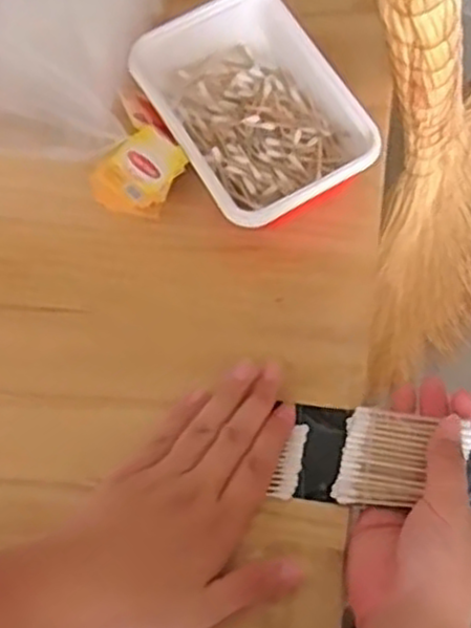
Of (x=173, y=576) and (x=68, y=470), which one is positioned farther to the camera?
(x=68, y=470)

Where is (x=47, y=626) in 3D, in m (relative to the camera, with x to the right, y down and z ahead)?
(-0.091, 0.151, 0.351)

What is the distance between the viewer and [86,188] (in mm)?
545

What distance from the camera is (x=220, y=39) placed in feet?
1.910

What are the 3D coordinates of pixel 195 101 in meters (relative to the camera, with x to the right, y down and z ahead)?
(-0.026, -0.142, 0.560)

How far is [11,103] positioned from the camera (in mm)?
571

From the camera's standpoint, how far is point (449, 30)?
49.6cm

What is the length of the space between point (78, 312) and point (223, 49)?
0.220 metres

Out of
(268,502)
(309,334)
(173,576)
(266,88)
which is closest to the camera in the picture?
(173,576)

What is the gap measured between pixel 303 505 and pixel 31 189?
0.959 ft

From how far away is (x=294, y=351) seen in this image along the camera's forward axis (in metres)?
0.495

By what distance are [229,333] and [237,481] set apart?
10.7 centimetres

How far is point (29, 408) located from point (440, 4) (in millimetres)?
349

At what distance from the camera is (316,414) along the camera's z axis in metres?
0.470

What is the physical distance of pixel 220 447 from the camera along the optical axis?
1.463 ft

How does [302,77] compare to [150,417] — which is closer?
[150,417]

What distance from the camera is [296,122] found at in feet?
1.792

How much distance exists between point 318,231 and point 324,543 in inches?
8.38

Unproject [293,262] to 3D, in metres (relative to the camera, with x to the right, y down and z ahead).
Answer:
(0.039, -0.032, 0.518)

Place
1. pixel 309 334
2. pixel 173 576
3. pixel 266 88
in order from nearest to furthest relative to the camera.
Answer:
pixel 173 576
pixel 309 334
pixel 266 88

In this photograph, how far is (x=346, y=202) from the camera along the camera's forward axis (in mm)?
537

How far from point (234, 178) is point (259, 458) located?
0.632ft

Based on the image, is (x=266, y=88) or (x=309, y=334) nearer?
(x=309, y=334)
